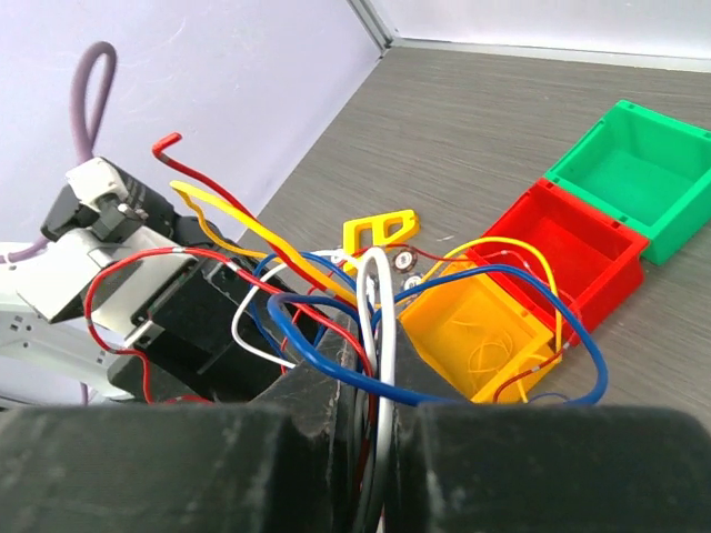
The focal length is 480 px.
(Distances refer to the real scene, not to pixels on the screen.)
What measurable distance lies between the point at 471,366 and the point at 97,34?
755 mm

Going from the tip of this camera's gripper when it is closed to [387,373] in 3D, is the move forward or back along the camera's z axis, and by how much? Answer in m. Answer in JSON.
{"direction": "back", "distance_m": 0.054}

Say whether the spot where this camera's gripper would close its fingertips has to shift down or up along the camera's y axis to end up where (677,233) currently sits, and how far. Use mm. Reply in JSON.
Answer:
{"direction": "up", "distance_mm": 49}

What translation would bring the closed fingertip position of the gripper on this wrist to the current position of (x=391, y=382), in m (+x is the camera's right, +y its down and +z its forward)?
(0.002, 0.004, -0.059)

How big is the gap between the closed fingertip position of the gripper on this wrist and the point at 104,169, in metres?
0.229

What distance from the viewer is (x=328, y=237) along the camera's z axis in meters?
0.811

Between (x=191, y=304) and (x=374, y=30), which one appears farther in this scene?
(x=374, y=30)

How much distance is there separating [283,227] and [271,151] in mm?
209

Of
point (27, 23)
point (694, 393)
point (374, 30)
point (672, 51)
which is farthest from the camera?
point (374, 30)

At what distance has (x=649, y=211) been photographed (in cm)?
51.3

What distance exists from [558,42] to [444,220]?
1.121ft

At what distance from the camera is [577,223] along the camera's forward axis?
511 millimetres

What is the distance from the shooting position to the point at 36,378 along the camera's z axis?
897 mm

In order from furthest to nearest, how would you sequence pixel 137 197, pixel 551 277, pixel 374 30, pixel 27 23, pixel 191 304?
pixel 374 30, pixel 27 23, pixel 551 277, pixel 137 197, pixel 191 304

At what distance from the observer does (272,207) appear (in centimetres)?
95.2

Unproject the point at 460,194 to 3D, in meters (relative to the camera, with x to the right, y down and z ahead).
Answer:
(0.152, -0.103, 0.687)

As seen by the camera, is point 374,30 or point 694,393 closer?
point 694,393

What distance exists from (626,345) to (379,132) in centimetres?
57.0

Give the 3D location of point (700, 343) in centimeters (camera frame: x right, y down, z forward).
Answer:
(32.1, 7.2, 42.7)

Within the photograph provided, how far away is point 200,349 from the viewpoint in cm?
28.2

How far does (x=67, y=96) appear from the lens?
780mm

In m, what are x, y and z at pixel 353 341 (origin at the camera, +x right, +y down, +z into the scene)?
(0.000, 0.018, 0.116)

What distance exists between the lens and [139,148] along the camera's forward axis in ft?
2.854

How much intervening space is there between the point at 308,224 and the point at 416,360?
0.769m

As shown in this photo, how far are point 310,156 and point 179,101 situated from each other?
255 millimetres

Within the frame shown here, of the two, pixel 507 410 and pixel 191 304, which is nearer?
pixel 507 410

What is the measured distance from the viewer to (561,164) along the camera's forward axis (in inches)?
22.00
